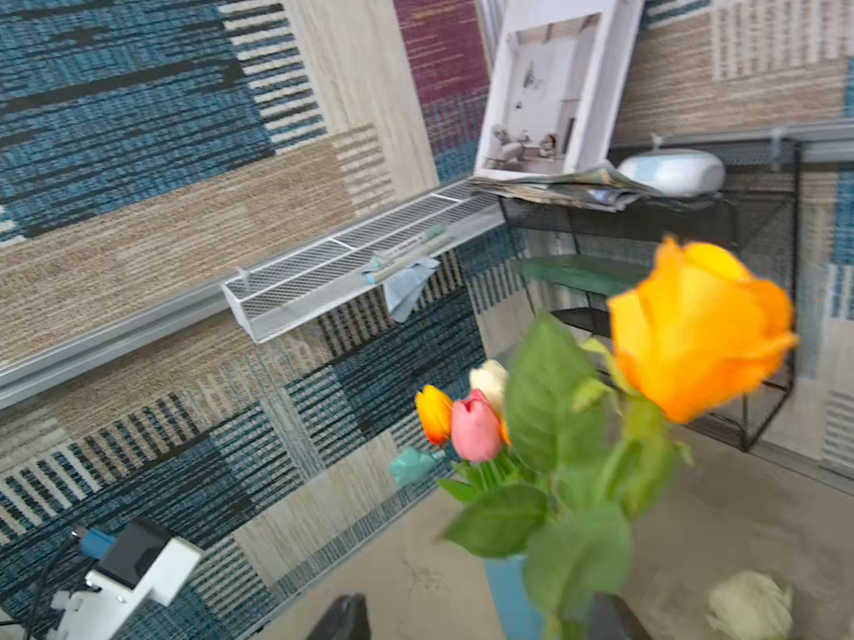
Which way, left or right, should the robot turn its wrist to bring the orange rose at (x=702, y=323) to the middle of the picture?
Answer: right
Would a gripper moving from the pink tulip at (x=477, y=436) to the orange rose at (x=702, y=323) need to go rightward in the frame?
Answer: yes
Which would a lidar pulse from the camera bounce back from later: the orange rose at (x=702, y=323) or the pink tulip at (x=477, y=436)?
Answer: the pink tulip
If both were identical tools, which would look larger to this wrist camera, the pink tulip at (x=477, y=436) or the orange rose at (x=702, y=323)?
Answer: the orange rose
